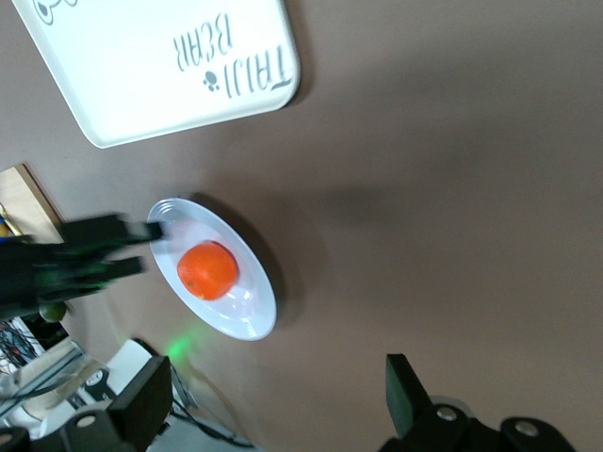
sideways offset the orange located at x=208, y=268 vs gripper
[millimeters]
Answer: Left 102 mm
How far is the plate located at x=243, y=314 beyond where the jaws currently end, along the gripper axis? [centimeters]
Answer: 33.8 cm
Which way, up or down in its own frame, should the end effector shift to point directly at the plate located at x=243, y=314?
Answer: Down
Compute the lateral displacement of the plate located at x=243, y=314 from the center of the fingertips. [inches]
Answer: Left 2.8 in
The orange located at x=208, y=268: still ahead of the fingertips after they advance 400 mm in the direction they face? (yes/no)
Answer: No
